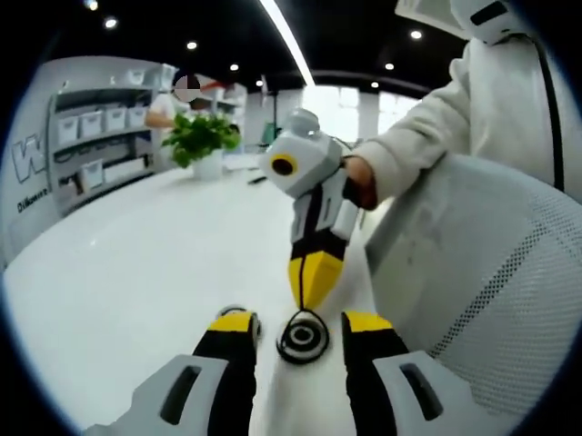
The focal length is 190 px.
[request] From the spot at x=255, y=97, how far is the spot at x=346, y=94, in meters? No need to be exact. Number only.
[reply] 2.33
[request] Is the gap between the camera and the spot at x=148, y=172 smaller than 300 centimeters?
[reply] yes
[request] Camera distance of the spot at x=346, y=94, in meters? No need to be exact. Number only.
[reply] 3.98
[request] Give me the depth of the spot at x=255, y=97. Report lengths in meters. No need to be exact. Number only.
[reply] 4.21
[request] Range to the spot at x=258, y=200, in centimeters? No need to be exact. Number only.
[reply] 51
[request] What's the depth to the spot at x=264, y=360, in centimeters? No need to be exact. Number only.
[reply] 13
